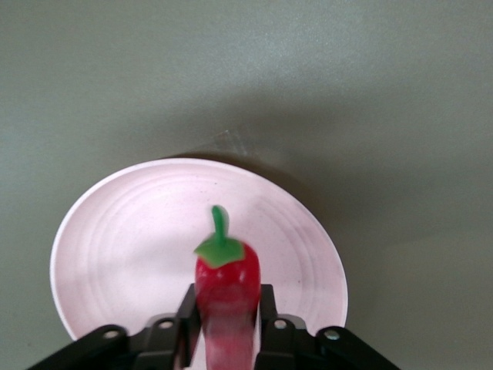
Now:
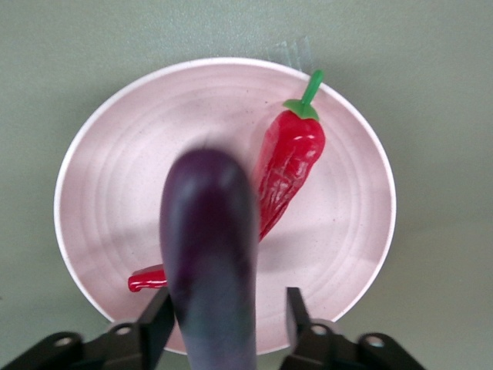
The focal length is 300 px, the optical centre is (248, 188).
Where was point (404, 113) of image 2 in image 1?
[354, 180]
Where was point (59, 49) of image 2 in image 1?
[54, 155]
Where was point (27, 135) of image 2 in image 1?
[38, 218]
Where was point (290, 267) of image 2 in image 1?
hidden
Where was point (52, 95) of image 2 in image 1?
[52, 188]
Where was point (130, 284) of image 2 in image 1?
hidden
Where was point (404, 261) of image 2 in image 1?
[384, 320]
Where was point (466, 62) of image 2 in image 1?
[409, 129]
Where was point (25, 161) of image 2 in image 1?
[38, 237]
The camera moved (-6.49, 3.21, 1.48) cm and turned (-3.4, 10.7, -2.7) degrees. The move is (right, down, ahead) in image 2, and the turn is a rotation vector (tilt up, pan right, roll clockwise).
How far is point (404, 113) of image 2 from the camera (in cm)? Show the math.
In image 1: (354, 180)
Lens distortion: small
Without the rotation = (354, 180) rotated by (3.4, -10.7, 2.7) degrees = (295, 166)
Parallax in x = 295 - 404 = -109 px
Pixels from centre = 295 - 248 = 47 px
Depth = (focal length · move right - pixels from centre · move ahead) / parallax = (300 · (-6.49) - 47 · 1.48) / (-109) = (-1947 - 69.56) / (-109) = -2016.56 / (-109) = 18.5 cm
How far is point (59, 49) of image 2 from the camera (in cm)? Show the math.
In image 1: (54, 155)
Lens distortion: small
Without the rotation = (54, 155) rotated by (3.4, -10.7, 2.7) degrees = (-38, 118)
Parallax in x = -38 - 59 = -97 px
Pixels from centre = -38 - 248 = -286 px
Depth = (focal length · move right - pixels from centre · move ahead) / parallax = (300 · (-6.49) - (-286) · 1.48) / (-97) = (-1947 - (-423.28)) / (-97) = -1523.72 / (-97) = 15.7 cm
